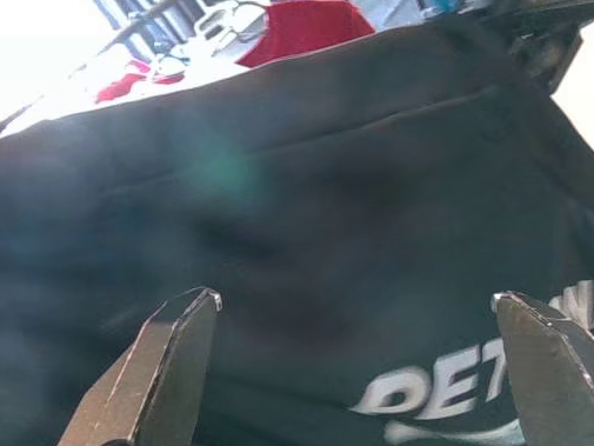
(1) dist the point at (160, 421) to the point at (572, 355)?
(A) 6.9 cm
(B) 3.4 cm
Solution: (A) 6.9 cm
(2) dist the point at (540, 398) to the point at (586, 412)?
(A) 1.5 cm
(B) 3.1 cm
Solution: (A) 1.5 cm
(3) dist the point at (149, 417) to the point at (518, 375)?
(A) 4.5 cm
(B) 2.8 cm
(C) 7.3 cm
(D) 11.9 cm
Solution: (C) 7.3 cm
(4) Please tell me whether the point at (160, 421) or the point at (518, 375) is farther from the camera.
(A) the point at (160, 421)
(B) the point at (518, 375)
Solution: (B) the point at (518, 375)
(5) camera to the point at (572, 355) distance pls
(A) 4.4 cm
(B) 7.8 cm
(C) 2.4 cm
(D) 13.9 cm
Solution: (B) 7.8 cm
